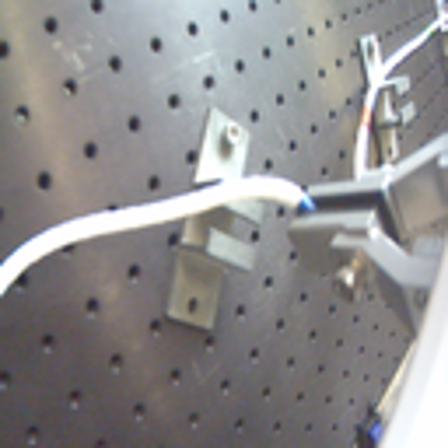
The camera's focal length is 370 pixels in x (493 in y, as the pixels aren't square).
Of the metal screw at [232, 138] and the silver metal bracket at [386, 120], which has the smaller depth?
Of the two, the metal screw at [232, 138] and the silver metal bracket at [386, 120], the one nearest the camera is the metal screw.

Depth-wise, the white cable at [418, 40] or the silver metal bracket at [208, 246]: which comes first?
Comparing the white cable at [418, 40] and the silver metal bracket at [208, 246], the smaller distance from the camera belongs to the silver metal bracket.

